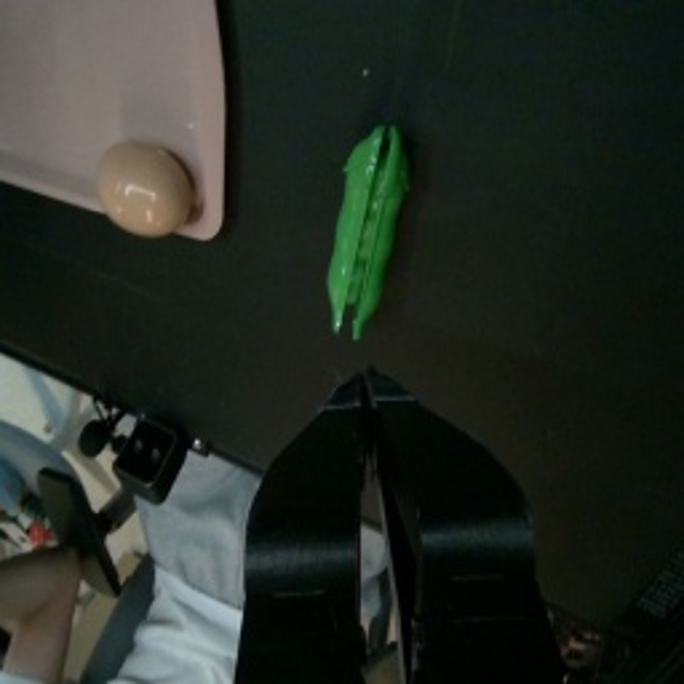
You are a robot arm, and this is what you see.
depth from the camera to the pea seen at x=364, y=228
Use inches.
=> 8.8 inches
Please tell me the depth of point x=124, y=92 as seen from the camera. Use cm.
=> 27.4 centimeters
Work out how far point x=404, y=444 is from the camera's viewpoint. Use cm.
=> 9.4 centimeters
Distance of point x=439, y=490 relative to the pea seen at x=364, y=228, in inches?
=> 6.2 inches
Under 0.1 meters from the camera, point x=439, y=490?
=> yes
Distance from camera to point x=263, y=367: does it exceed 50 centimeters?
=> no
